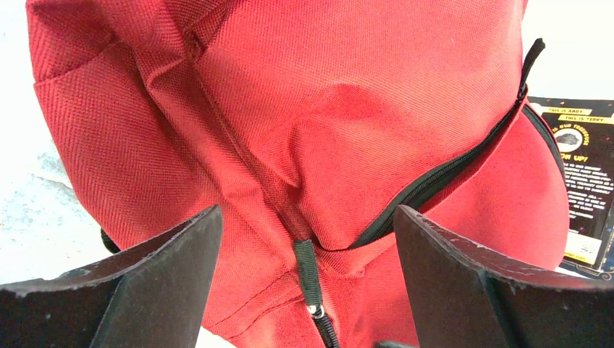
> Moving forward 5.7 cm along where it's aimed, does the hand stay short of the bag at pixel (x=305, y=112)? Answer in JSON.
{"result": false}
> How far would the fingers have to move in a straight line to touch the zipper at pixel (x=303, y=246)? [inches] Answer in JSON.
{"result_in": 1.4}
